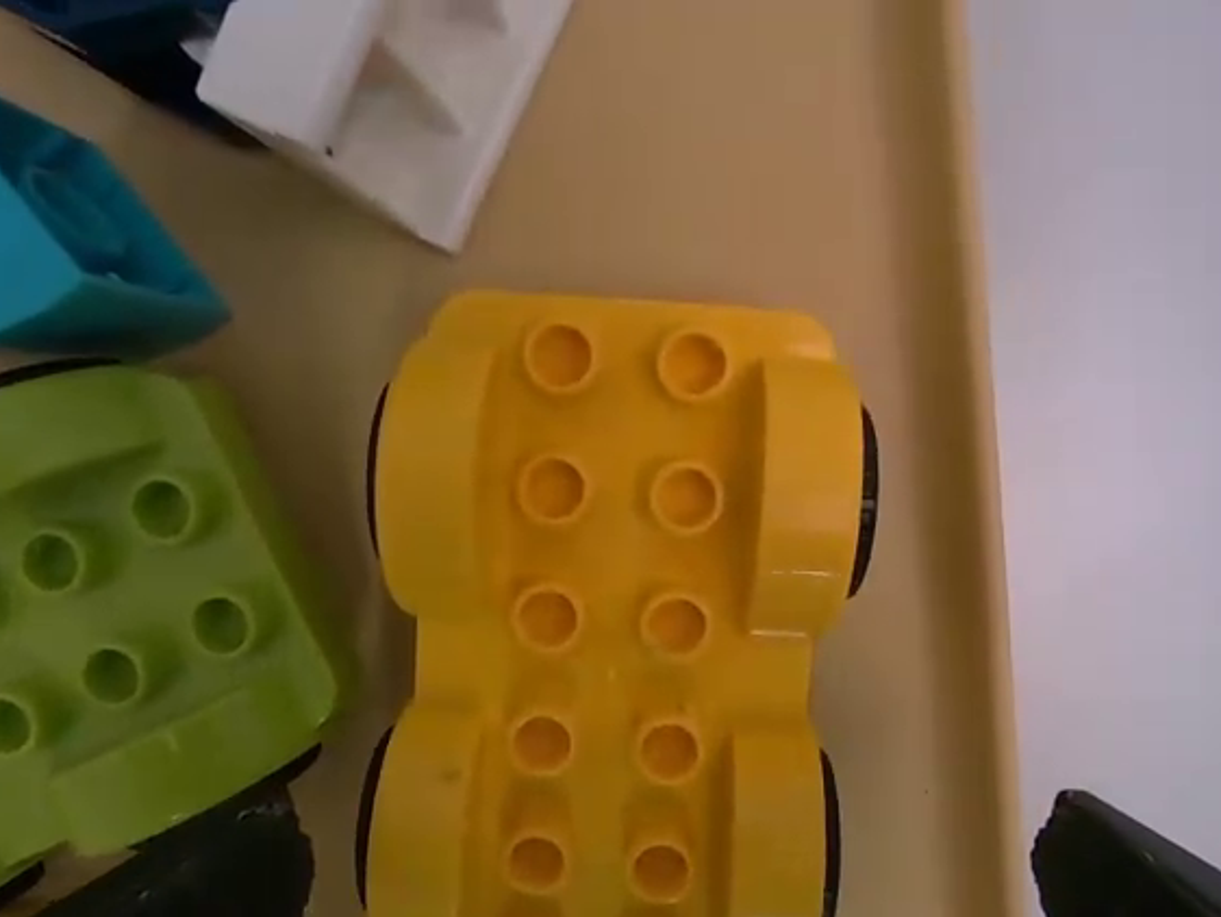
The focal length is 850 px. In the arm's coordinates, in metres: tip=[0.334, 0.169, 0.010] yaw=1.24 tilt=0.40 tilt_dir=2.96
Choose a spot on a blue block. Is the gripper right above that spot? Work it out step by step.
Blue block: pixel (64, 266)
Spot straight below the gripper: (675, 789)
Error right in the image ≈ -0.068 m
Error up in the image ≈ 0.065 m
Image right, in the arm's axes = (cos(yaw), sin(yaw)) = (cos(1.24), sin(1.24)) = (0.325, 0.946)
Image up, in the arm's axes = (-sin(yaw), cos(yaw)) = (-0.946, 0.325)
Move = error right × image right + error up × image up = -0.068 × (0.325, 0.946) + 0.065 × (-0.946, 0.325) = (-0.084, -0.043) m
Goal = tip + move = (0.334, 0.169) + (-0.084, -0.043) = (0.250, 0.126) m
Distance to move = √((-0.084)² + (-0.043)²) = 0.094 m
Lined up (within 0.02 m)? 0.094 ≥ 0.02, so no
